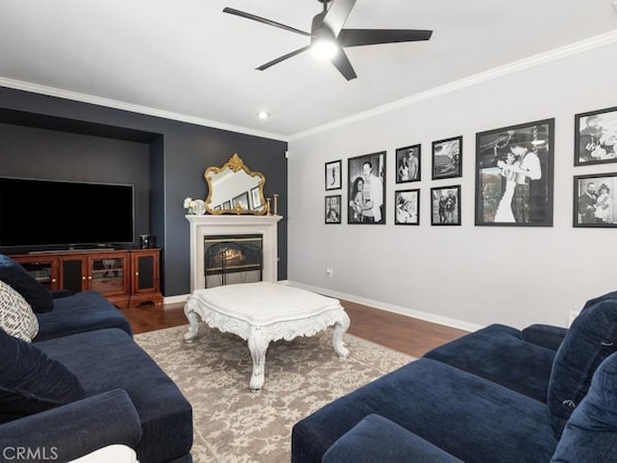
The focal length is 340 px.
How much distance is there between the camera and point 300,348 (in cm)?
314

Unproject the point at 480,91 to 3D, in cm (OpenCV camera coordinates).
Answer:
(179, -146, 362)

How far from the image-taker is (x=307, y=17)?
259 cm

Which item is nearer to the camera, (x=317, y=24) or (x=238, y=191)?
(x=317, y=24)

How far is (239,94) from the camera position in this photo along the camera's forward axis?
4.09 meters

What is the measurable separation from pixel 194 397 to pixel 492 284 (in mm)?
2991

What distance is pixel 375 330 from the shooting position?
3.70m

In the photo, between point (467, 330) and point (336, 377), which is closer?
point (336, 377)

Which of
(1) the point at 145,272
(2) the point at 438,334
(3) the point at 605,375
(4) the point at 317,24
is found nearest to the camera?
(3) the point at 605,375

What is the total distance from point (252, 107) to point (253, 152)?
122cm

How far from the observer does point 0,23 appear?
2579mm

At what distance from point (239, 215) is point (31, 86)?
3.00 meters

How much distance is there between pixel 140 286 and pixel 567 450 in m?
4.82

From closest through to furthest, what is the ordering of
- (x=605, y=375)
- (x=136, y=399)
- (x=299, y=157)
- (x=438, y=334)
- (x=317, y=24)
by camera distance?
(x=605, y=375)
(x=136, y=399)
(x=317, y=24)
(x=438, y=334)
(x=299, y=157)

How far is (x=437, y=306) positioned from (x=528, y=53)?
2.67 meters

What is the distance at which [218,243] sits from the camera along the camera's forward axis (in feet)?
17.2

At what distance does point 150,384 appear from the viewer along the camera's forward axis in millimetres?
1471

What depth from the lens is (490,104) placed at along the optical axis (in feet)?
11.6

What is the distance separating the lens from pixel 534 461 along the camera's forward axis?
1.02 m

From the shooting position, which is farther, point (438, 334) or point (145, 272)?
point (145, 272)

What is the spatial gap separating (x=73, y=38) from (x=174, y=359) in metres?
2.82

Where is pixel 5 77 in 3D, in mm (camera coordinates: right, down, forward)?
(-3234, -1645, 3548)

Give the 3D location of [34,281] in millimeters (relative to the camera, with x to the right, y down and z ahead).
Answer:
(-2036, 370, 2469)
